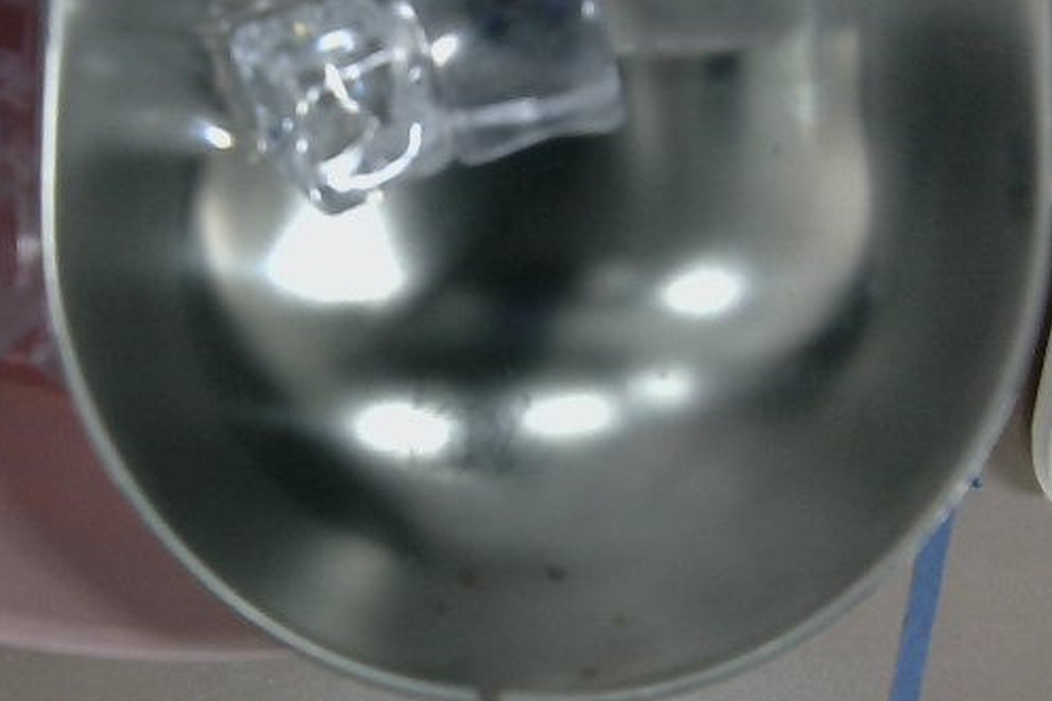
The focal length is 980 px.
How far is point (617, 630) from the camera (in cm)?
10.6
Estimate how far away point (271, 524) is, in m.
0.105
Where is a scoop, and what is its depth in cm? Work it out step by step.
Pixel: (548, 433)
Endpoints: (55, 323), (1034, 323)
Apparent size = 1034 − 55 = 979 px
True size ≈ 10.4 cm
Distance = focal length × true size ÷ apparent size = 980 × 10.4 ÷ 979 = 10.4 cm
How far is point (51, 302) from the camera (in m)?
0.100
